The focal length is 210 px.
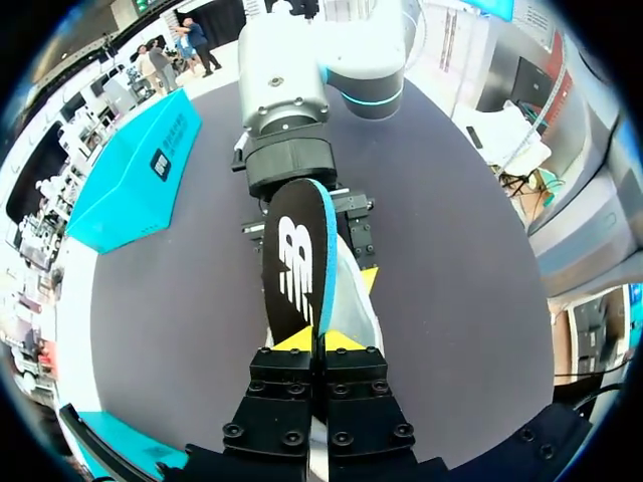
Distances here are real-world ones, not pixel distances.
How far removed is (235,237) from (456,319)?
1.082 ft

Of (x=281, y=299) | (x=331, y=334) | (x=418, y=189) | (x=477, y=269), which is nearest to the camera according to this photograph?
(x=331, y=334)

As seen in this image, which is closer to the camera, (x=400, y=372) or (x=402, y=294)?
(x=400, y=372)

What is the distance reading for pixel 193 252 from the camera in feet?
0.978

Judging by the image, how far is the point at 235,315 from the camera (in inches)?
9.97

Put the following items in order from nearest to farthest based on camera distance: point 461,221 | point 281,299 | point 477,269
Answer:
point 281,299, point 477,269, point 461,221

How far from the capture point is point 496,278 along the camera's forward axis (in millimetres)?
232

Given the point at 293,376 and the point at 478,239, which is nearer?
the point at 293,376

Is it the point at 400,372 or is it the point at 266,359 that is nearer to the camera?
the point at 266,359

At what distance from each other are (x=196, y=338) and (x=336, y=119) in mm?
475

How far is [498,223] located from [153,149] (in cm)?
63.5

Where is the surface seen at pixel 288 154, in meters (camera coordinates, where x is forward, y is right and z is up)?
(0.132, -0.020, 0.061)

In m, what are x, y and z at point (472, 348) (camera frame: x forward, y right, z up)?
(0.201, 0.201, -0.135)

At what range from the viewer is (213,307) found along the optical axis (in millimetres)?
259

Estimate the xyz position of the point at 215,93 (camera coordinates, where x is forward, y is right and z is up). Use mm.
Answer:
(571, -388, 568)

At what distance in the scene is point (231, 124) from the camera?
17.30 inches

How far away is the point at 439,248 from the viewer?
262 millimetres

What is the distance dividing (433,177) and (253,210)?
0.992 feet

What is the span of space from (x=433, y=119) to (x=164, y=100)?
70.2 cm

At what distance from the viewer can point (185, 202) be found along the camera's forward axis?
346mm

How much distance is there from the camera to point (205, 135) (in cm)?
44.0

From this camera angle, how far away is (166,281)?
283 mm

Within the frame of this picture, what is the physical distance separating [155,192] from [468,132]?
1.480 metres
